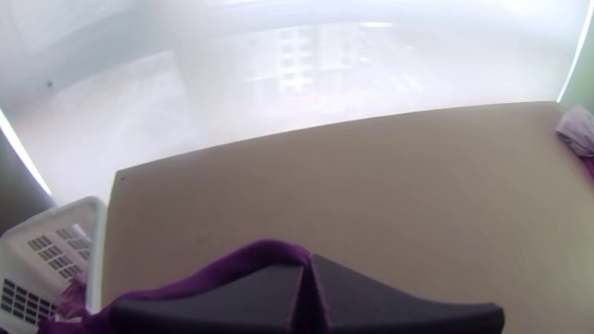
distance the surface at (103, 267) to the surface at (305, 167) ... 14in
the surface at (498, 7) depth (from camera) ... 23in
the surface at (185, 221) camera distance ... 16in
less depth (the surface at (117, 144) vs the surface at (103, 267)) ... the surface at (103, 267)
